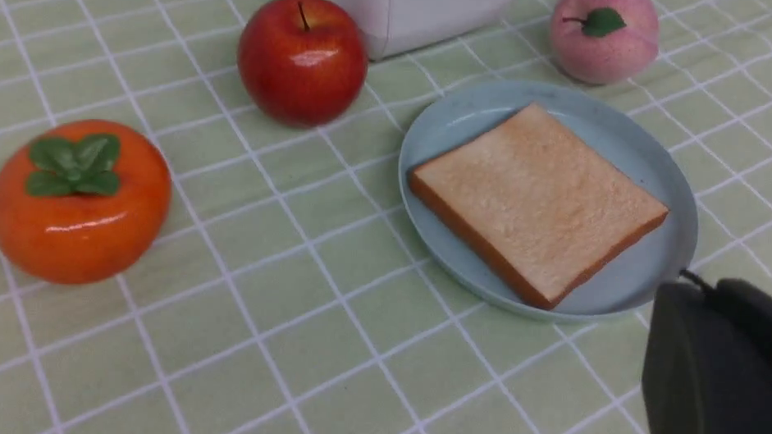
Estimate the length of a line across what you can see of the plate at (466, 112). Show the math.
Physical size ≈ 18.3 cm
Opposite edges: (410, 127), (676, 275)
Size in pixels = sqrt((676 - 410)^2 + (275 - 127)^2) = 304 px
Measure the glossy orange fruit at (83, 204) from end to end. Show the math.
Physical size ≈ 7.7 cm
Opposite edges: (24, 145), (137, 258)
Size in pixels = sqrt((137 - 24)^2 + (258 - 145)^2) = 160 px
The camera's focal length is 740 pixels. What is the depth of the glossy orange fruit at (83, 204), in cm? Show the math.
Depth = focal length * physical size / size in pixels = 740 * 7.7 / 160 = 35.6 cm
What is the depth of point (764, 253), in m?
0.466
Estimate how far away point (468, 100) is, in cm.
50.3
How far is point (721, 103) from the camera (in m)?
0.570
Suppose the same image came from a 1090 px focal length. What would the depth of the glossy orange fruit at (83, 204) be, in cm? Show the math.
Depth = focal length * physical size / size in pixels = 1090 * 7.7 / 160 = 52.5 cm
